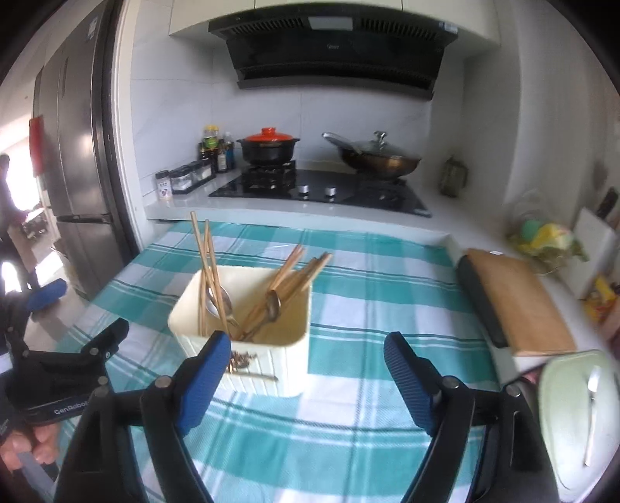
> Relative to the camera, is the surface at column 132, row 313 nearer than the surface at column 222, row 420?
No.
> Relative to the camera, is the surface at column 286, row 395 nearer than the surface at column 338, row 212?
Yes.
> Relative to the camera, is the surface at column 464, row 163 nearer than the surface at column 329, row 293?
No.
